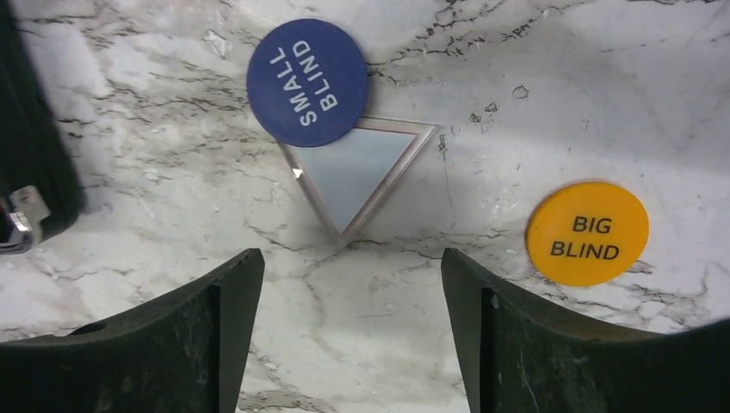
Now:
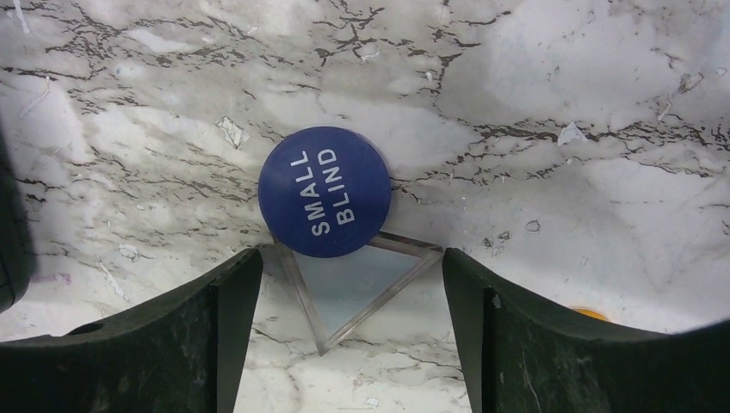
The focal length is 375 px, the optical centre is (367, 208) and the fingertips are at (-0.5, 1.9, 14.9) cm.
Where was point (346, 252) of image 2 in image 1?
[336, 137]
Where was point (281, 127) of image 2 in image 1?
[258, 30]
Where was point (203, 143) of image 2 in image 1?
[195, 59]
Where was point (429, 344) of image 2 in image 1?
[437, 238]
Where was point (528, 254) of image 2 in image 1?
[521, 125]
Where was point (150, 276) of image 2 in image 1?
[173, 197]
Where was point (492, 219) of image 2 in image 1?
[475, 92]
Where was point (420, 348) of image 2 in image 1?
[428, 243]
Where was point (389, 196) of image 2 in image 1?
[367, 81]
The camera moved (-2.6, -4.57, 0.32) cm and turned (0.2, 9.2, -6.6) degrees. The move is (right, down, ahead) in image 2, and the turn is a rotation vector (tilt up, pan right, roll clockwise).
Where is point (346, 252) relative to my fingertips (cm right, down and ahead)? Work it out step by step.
Match in image 1: (336, 137)
Lens distortion: small
Corrected for the turn = (336, 137) rotated by (-0.2, -9.2, 6.6) degrees = (283, 130)
Disparity in y = 130 - 252 = -122 px
Pixels from centre = 130 - 208 = -78 px
Depth = (focal length * move down - pixels from centre * move ahead) / disparity = (375 * (-4.57) - (-78) * 0.32) / (-122) = (-1713.75 - (-24.96)) / (-122) = -1688.79 / (-122) = 13.8 cm
Right of the camera = (x - centre x) * depth / focal length = (346 - 367) * 13.8 / 375 = -0.8 cm
Down from the camera = (y - centre y) * depth / focal length = (252 - 208) * 13.8 / 375 = 1.6 cm
Offset = (right, down, depth) - fingertips = (-0.8, 1.6, 13.8) - (-0.5, 1.9, 14.9) = (-0.3, -0.3, -1.1) cm
Between the fingers? maybe
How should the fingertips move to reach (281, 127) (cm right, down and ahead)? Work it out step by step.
Match in image 1: (258, 30)
Lens distortion: small
Corrected for the turn = (258, 30) rotated by (-0.2, -9.2, 6.6) degrees = (212, 6)
Disparity in y = 6 - 127 = -121 px
Pixels from centre = 6 - 208 = -202 px
Depth = (focal length * move down - pixels from centre * move ahead) / disparity = (375 * (-4.57) - (-202) * 0.32) / (-121) = (-1713.75 - (-64.64)) / (-121) = -1649.11 / (-121) = 13.6 cm
Right of the camera = (x - centre x) * depth / focal length = (281 - 367) * 13.6 / 375 = -3.1 cm
Down from the camera = (y - centre y) * depth / focal length = (127 - 208) * 13.6 / 375 = -2.9 cm
Offset = (right, down, depth) - fingertips = (-3.1, -2.9, 13.6) - (-0.5, 1.9, 14.9) = (-2.6, -4.8, -1.3) cm
Between the fingers? no
